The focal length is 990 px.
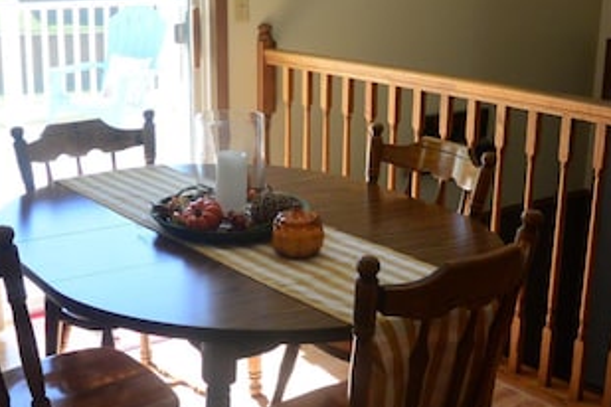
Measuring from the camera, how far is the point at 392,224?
2403 millimetres

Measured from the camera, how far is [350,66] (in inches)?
140

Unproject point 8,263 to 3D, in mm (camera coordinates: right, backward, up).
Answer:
(-518, -1742, -106)

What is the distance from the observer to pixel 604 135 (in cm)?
278

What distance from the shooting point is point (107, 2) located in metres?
3.74

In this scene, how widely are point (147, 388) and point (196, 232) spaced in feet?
1.17

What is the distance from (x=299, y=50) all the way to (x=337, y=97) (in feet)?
1.31

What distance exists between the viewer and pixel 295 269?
6.80ft

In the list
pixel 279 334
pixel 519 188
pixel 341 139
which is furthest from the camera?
pixel 519 188

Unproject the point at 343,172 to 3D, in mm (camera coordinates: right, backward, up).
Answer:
(175, -4600, 141)

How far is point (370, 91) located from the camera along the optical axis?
3.48 metres

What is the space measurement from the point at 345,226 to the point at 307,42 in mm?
2119

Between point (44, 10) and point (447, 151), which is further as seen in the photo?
point (44, 10)

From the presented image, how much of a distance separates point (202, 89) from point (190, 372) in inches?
50.3

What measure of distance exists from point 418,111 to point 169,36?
1.19m

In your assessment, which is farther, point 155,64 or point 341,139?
point 341,139

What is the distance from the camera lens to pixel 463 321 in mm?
1835

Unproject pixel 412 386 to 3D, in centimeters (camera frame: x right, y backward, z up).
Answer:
(18, -170, -32)

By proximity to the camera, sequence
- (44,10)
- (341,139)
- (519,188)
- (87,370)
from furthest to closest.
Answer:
(519,188) > (341,139) > (44,10) > (87,370)

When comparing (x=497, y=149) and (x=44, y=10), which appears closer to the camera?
(x=497, y=149)

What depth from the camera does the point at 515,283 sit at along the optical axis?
1750 millimetres

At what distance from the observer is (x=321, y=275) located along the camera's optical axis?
2.04 m

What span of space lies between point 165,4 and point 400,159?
1.50 meters
